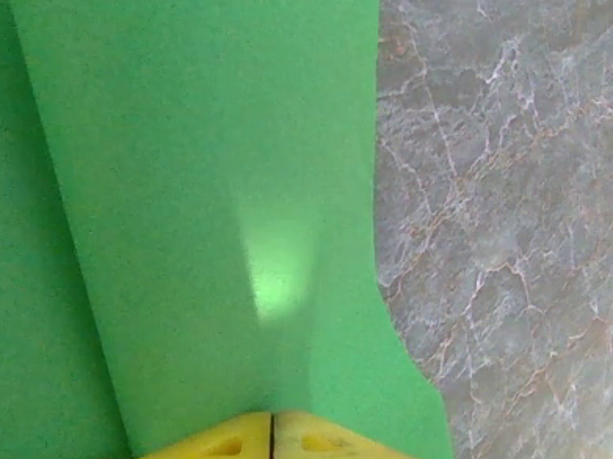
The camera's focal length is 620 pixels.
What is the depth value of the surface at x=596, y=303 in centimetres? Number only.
17.8

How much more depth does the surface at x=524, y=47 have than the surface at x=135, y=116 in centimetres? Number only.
6.5

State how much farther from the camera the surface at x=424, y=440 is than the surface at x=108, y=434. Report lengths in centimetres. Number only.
4.8

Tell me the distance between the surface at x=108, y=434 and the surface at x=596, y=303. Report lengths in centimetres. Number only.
14.7

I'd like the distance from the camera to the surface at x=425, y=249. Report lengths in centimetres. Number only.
11.8

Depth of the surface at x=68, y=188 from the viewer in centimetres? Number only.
6.8

